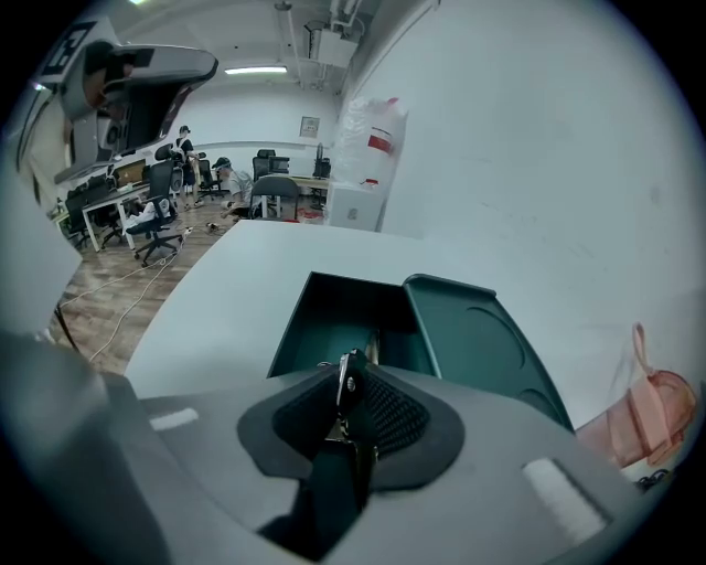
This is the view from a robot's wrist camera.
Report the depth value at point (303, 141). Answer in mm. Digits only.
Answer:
3953
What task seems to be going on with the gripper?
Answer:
Moving a small metal item at an open box
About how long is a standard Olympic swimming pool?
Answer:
A standard Olympic swimming pool is 50 metres long.
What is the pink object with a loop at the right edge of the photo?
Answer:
A pink bag or pouch
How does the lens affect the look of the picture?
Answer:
Strong fisheye distortion with dark corners
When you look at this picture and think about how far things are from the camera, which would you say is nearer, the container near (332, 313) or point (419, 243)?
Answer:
container near (332, 313)
